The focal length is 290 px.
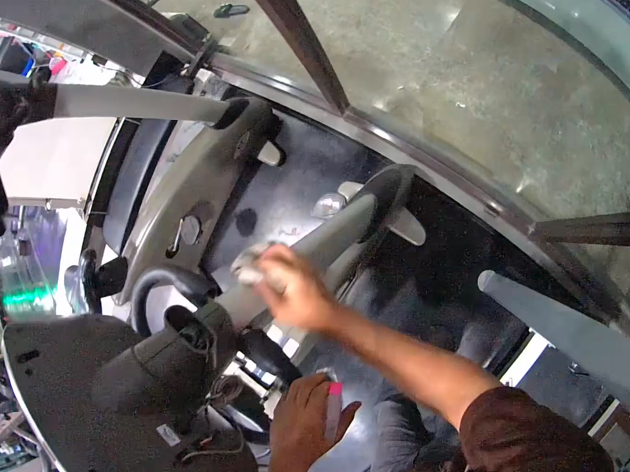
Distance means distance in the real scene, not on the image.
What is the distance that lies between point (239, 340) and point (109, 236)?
1.63 metres

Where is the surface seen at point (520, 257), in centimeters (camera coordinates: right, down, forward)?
(91.9, 8.4, 104.8)

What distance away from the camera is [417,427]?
0.62 m

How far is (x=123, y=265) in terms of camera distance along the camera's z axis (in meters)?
1.05

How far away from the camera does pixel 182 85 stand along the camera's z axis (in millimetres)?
1413

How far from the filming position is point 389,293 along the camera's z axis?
1.28 m

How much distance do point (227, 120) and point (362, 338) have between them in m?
1.20

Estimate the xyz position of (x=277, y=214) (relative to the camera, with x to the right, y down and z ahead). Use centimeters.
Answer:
(-18.8, -11.0, 143.7)

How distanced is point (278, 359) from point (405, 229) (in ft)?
3.15

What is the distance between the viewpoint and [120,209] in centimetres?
145.8

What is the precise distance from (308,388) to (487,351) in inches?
48.57

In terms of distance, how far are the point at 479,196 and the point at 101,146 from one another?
2010 mm

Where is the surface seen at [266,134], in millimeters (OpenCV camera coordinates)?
(-256, -531, 1430)

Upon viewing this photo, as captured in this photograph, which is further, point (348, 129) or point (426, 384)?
point (348, 129)

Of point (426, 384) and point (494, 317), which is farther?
point (494, 317)

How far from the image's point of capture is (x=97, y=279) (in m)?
0.92

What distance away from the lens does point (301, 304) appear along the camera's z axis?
0.37 m

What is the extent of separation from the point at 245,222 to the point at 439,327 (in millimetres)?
1103

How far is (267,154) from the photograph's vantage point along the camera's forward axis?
1.42 meters

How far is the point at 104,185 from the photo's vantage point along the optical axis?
144.9cm
